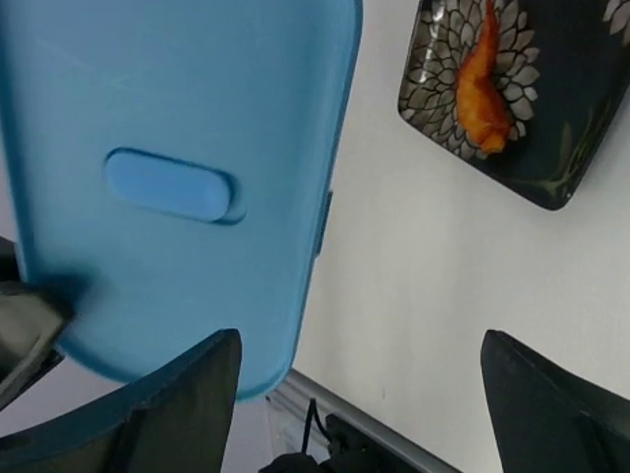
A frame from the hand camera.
> Pushing it toward the image centre, which direction does the blue lid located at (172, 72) go: left or right?
right
> Sideways bump of the blue lid with the gripper: trailing edge is left or right, camera view?
right
